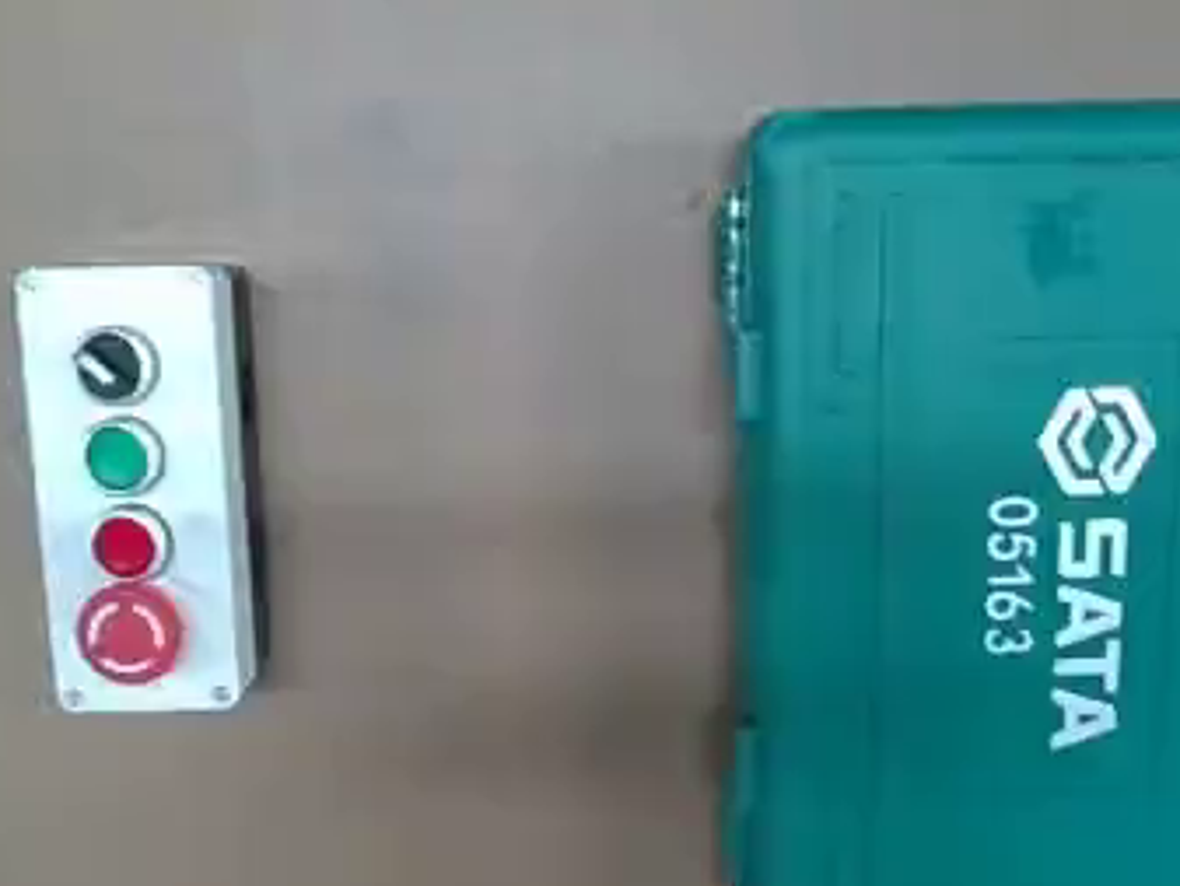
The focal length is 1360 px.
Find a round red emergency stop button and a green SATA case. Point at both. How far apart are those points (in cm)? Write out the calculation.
Round red emergency stop button: at (127, 625), depth ≈ 50.4 cm
Green SATA case: at (1076, 355), depth ≈ 50.3 cm
Offset across the image ≈ 36.7 cm
Depth offset = 50.4 − 50.3 = 0.1 cm
Straight-line distance = √(offset across the image² + depth offset²) = √(36.7² + 0.1²) = 36.7 cm
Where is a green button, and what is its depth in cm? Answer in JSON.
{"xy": [120, 450], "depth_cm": 49.8}
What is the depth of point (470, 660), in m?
0.594
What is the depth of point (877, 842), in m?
0.540
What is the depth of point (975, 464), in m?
0.511
